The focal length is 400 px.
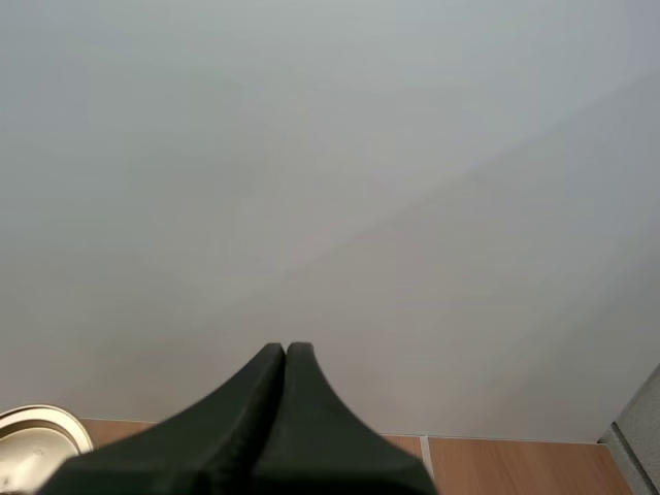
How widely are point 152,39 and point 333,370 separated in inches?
15.49

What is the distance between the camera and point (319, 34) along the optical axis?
0.925 feet

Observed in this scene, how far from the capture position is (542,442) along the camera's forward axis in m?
0.578

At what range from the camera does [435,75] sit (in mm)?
296

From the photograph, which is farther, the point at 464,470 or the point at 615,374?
the point at 464,470

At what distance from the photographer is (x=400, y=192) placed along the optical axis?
35.3cm

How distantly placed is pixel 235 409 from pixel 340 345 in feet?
1.346

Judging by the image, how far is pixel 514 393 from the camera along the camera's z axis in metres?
0.520

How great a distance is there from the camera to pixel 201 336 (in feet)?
1.547

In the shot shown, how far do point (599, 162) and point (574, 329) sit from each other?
20.6cm

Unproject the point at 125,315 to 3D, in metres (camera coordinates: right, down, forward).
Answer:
(-0.237, 0.073, 0.454)

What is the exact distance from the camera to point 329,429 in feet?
0.215

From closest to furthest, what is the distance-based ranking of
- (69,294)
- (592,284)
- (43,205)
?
(43,205), (592,284), (69,294)

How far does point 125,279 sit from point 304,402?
0.405 meters

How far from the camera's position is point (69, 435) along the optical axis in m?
0.355

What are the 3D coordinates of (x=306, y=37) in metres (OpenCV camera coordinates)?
(-0.018, -0.153, 0.283)

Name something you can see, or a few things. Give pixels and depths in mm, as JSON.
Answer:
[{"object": "lid", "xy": [36, 438], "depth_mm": 358}]

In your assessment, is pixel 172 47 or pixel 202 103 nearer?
pixel 172 47
